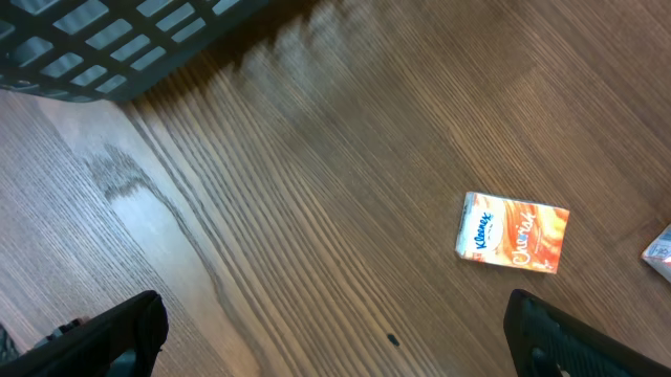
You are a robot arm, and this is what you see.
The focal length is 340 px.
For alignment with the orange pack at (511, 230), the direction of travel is right.
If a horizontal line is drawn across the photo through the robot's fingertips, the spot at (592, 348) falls below it.
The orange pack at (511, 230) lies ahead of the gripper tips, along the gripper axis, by 14.6 centimeters.
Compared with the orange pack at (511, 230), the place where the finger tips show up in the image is lower.
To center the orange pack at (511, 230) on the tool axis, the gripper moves 13.3 centimeters to the right and 6.9 centimeters down.
